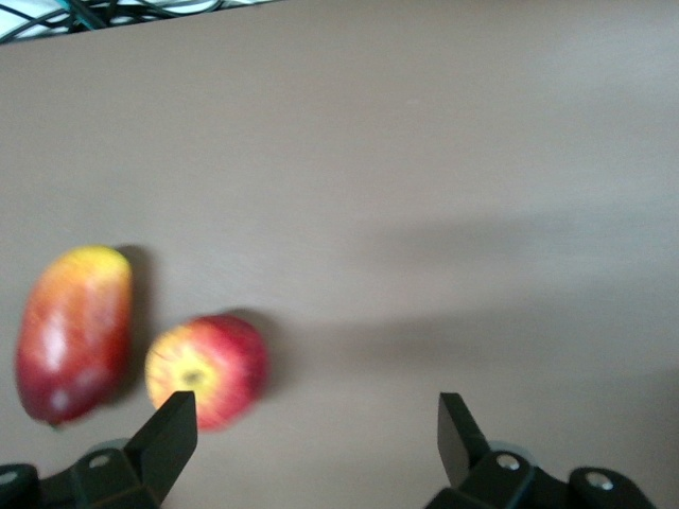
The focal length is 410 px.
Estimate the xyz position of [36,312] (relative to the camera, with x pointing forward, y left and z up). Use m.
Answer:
(0.255, 0.191, -0.033)

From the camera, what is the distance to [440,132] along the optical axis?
11.68 inches

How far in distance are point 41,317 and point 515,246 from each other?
0.32m

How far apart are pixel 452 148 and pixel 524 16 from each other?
110 millimetres

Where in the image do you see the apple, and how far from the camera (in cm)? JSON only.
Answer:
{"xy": [207, 369], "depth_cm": 24.0}

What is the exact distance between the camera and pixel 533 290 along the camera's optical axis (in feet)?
0.96

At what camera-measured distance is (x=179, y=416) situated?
0.444 ft

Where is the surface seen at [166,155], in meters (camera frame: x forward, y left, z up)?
(0.305, 0.132, 0.077)

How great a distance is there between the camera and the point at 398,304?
0.972ft

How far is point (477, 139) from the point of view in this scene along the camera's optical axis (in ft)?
0.97

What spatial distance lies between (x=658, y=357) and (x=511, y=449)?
4.82 inches

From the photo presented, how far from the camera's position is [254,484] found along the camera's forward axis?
30.0 centimetres

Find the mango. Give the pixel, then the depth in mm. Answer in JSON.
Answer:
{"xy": [73, 332], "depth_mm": 254}

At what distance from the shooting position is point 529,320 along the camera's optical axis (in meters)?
0.29

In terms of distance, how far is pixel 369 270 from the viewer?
0.30 metres

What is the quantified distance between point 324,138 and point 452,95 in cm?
9.8
